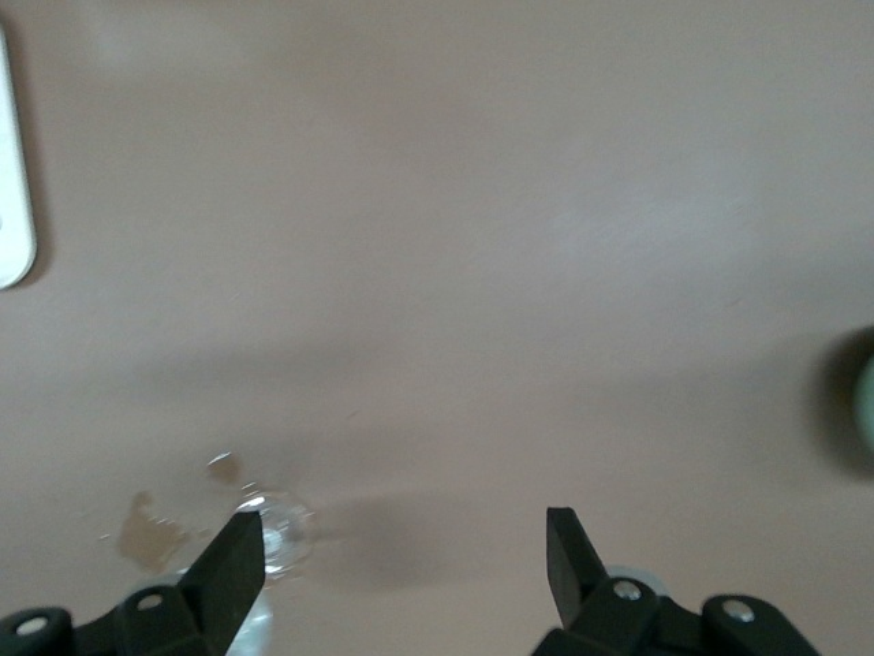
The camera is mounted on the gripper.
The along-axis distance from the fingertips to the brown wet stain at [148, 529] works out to 25.8 cm.
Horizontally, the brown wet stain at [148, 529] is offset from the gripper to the left.
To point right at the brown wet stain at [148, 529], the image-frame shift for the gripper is down.
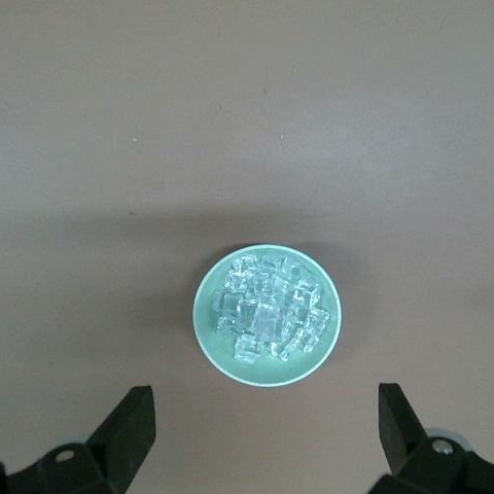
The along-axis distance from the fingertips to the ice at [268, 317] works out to 22.8 cm.
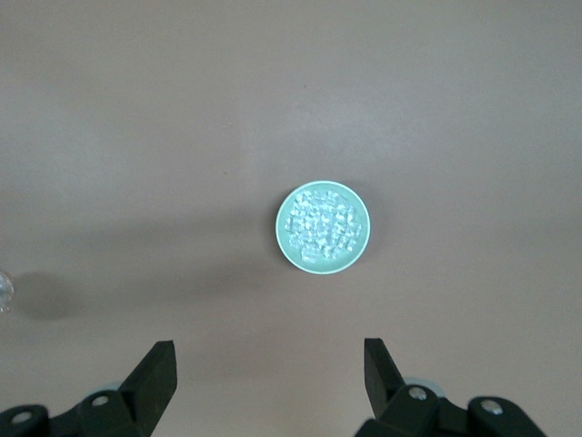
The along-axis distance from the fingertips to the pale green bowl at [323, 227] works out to 37.2 cm.
